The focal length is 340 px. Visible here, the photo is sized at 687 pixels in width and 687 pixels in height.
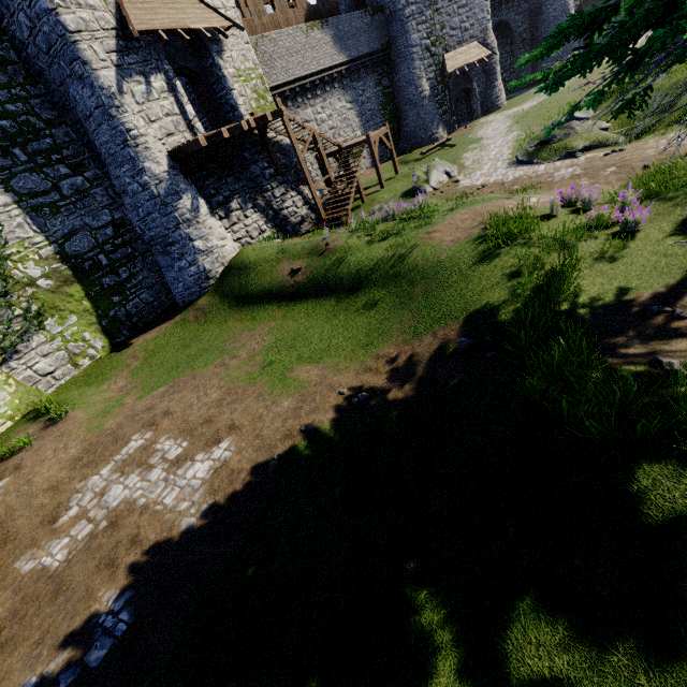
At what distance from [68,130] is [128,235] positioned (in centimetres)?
432

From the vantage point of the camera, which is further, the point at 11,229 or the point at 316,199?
the point at 316,199

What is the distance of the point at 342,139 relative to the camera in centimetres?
2702

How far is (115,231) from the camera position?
1540 centimetres

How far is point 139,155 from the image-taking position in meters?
13.4

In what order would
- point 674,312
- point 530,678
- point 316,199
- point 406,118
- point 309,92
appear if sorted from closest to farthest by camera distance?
point 530,678 → point 674,312 → point 316,199 → point 309,92 → point 406,118

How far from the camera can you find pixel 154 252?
1559 cm

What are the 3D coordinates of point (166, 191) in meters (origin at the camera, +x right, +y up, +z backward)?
(-7.17, 6.17, -13.95)

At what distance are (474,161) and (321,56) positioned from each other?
529 inches

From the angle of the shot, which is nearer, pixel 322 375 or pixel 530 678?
pixel 530 678

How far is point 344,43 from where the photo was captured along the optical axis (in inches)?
986

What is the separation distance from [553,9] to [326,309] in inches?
1752

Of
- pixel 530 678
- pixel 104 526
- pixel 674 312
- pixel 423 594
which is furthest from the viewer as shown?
pixel 104 526

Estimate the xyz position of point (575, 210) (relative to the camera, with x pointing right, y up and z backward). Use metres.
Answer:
(6.71, 3.83, -9.91)

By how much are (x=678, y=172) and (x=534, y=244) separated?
529cm

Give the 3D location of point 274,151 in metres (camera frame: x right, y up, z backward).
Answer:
(-3.85, 10.67, -19.12)

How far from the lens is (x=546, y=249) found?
26.6ft

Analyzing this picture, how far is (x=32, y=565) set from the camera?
6828mm

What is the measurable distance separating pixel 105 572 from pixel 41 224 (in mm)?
13470

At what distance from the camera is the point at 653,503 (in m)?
3.60

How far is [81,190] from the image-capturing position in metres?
14.3

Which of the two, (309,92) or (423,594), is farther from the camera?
(309,92)

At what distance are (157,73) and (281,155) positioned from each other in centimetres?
715
